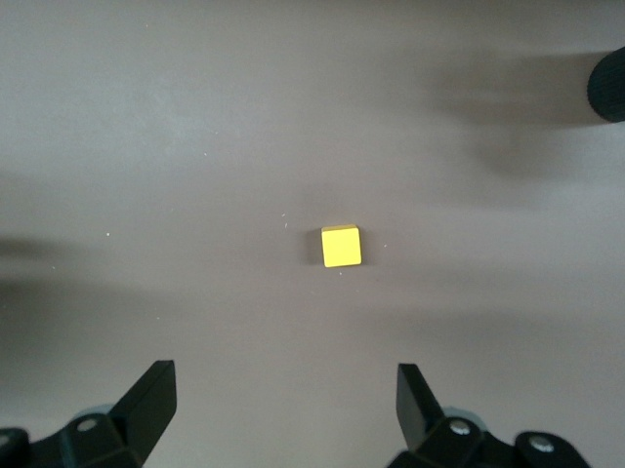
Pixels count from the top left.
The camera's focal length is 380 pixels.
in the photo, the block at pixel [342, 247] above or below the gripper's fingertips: above
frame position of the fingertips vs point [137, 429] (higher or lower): higher
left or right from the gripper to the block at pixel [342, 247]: right
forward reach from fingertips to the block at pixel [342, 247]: 0.345m
